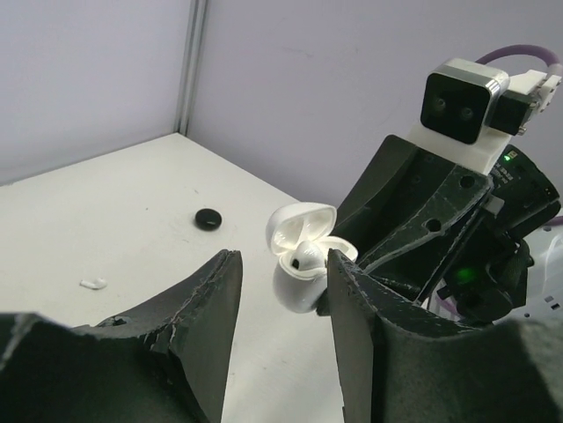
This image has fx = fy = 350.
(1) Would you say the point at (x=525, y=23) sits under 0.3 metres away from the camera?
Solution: No.
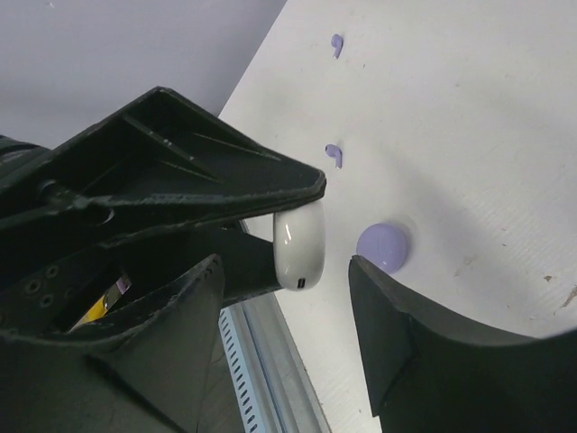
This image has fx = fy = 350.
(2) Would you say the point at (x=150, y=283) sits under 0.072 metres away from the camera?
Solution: No.
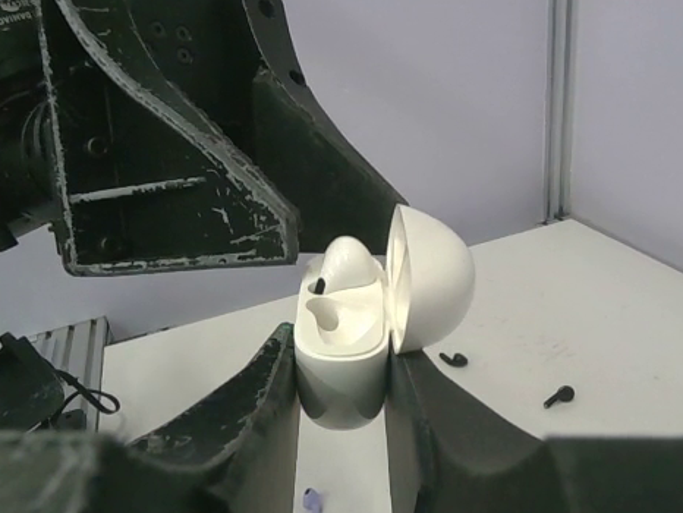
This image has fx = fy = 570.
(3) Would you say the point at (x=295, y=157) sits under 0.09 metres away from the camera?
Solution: No.
